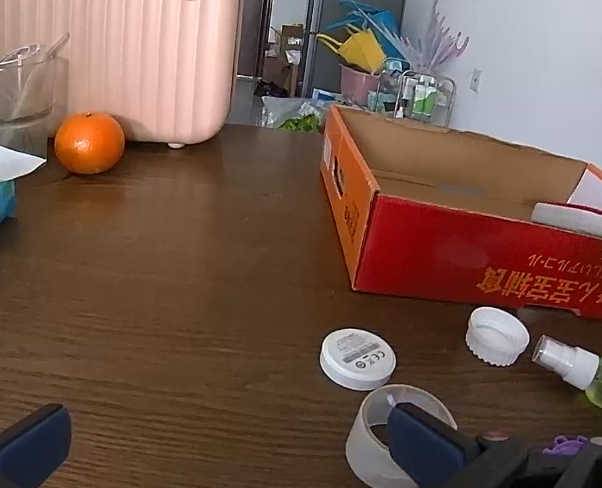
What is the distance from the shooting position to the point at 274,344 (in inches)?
10.59

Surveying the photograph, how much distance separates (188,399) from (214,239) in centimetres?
15.4

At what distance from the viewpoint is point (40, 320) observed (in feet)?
0.812

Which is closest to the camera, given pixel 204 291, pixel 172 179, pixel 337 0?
pixel 204 291

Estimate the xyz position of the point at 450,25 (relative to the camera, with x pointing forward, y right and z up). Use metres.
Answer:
(2.115, 0.725, 1.026)

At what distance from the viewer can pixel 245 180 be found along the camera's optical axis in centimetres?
46.0

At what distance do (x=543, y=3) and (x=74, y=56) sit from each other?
1.508m

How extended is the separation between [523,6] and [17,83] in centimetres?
165.6

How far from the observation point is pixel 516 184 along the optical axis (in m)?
0.536

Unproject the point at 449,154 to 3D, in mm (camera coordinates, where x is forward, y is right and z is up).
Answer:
(517, 162, 97)

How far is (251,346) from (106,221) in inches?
6.61

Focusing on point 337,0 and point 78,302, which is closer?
point 78,302

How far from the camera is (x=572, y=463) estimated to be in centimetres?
7.9

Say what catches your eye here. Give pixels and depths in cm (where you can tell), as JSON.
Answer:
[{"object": "pink case", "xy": [100, 22], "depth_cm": 41.6}, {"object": "round white disc", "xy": [357, 358], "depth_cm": 25.5}, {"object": "red cardboard box", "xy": [467, 255], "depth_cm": 31.3}, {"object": "white cap", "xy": [497, 335], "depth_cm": 28.3}, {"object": "glass cup", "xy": [17, 99]}, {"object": "tape roll", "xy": [367, 461], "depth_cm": 19.3}]

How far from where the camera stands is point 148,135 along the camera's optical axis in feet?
1.588

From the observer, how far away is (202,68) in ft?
1.499

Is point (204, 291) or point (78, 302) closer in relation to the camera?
point (78, 302)

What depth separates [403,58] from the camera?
2365 mm
